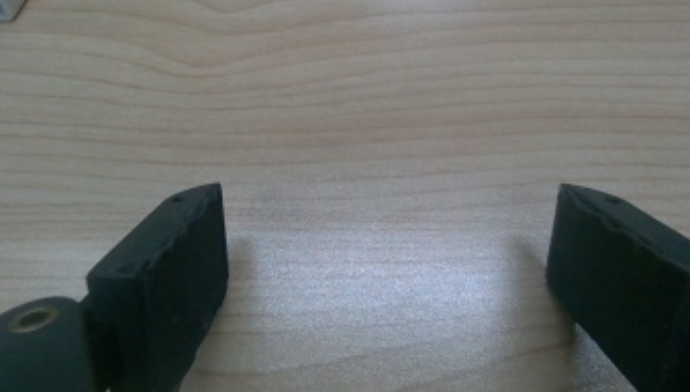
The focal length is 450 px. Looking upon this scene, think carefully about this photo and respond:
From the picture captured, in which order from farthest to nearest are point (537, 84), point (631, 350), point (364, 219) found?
point (537, 84) > point (364, 219) > point (631, 350)

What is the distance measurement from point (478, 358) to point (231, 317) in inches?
2.22

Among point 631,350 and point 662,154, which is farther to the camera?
point 662,154

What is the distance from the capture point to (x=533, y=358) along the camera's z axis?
0.323 feet

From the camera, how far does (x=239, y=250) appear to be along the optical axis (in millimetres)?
111

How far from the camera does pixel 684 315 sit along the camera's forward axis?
0.061 meters

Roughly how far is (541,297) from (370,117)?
66 millimetres

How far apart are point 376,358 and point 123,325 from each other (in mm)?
55

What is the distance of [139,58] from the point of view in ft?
0.457

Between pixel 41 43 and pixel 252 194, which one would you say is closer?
pixel 252 194

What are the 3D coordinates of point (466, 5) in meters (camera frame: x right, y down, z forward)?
(0.042, -0.066, 0.150)

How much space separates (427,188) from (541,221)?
3.1 cm

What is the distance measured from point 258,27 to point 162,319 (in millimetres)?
109

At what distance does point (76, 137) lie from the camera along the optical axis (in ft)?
0.411

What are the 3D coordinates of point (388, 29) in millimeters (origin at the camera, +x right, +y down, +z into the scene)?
(15, -55, 145)

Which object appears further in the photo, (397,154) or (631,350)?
(397,154)

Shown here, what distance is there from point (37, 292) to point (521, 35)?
15.6cm

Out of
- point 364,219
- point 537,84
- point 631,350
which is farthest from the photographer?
point 537,84

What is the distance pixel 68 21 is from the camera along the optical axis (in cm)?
14.7

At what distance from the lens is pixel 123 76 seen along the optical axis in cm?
13.6

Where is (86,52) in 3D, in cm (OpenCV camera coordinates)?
(-8.2, -4.6, 14.1)

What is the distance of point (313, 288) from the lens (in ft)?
0.348

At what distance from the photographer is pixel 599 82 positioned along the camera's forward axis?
0.136m
